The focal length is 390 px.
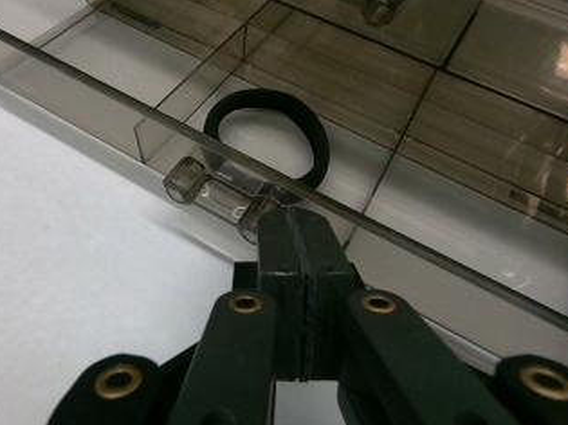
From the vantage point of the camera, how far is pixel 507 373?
0.182 ft

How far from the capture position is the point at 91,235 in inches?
4.68

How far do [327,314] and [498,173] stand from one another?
0.353 ft

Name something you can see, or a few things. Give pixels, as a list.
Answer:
- small clear latch [219,197]

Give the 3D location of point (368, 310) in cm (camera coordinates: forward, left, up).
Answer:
(6.5, -1.4, -1.6)

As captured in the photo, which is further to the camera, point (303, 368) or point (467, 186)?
point (467, 186)

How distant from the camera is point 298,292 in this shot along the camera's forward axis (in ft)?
0.238

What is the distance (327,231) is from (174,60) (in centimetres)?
11.9

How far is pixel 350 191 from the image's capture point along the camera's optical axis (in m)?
0.141

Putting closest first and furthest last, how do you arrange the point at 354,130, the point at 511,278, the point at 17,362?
the point at 17,362
the point at 511,278
the point at 354,130

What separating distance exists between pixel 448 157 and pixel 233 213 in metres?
0.090

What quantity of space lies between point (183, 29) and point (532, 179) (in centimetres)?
14.9

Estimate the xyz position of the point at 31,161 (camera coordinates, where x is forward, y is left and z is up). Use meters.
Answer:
(0.130, 0.088, 0.018)

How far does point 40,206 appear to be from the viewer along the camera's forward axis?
121 millimetres

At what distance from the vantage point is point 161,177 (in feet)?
0.438

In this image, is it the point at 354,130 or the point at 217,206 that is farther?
the point at 354,130

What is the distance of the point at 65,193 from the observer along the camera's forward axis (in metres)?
0.125

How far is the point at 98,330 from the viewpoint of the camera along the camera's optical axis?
0.343ft
